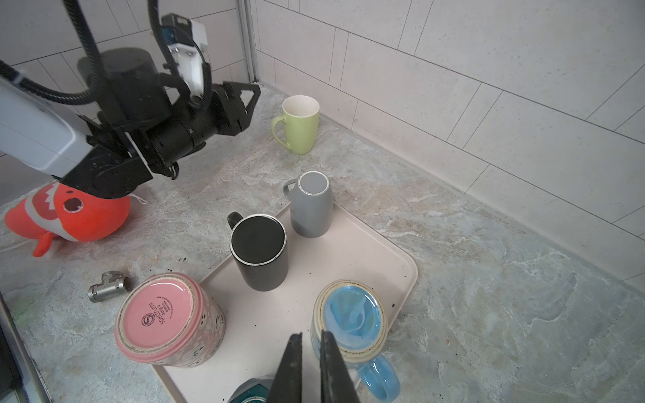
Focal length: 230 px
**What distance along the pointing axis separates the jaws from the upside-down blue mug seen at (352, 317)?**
11 centimetres

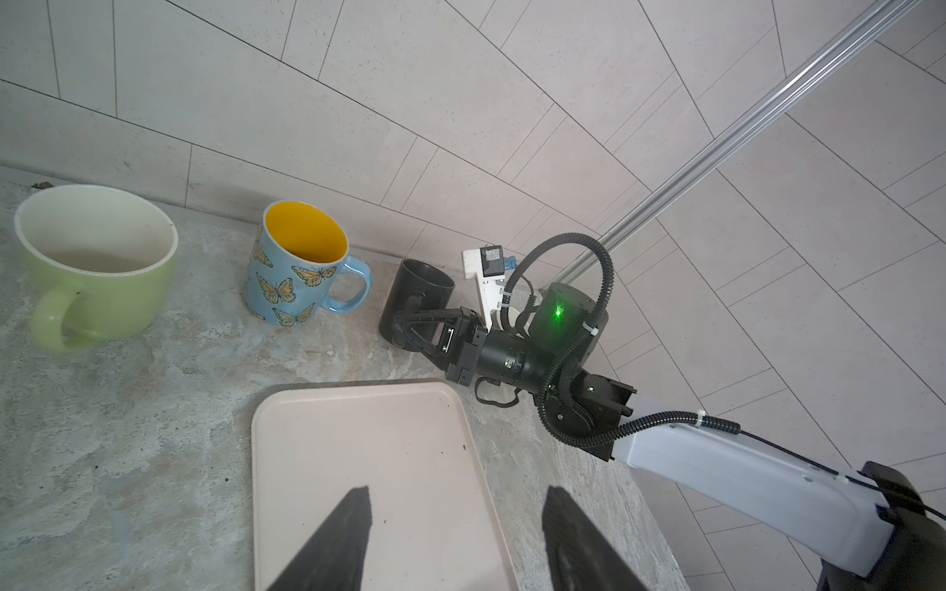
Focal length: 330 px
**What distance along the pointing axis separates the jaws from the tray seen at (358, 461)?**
20 centimetres

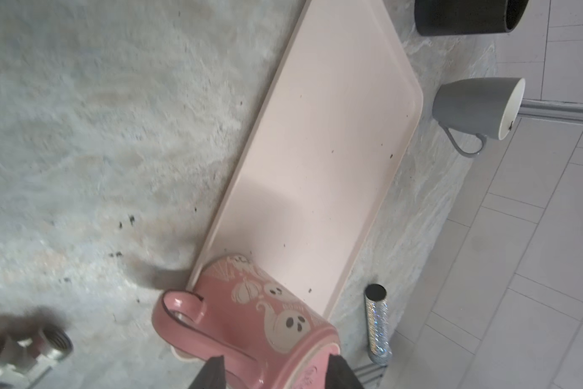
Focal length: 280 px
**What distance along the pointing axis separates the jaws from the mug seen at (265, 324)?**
9 centimetres

